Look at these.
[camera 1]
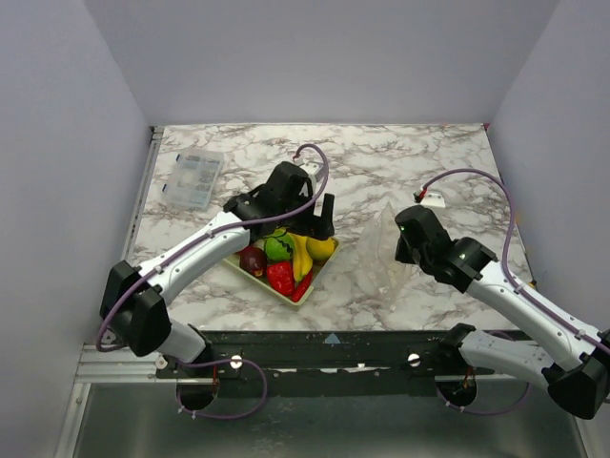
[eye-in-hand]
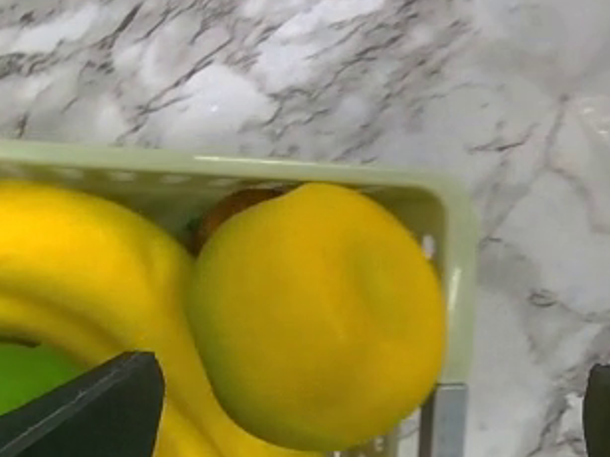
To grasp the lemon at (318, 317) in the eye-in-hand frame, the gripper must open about 70 mm.
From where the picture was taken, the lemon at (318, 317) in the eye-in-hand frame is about 187 mm away.
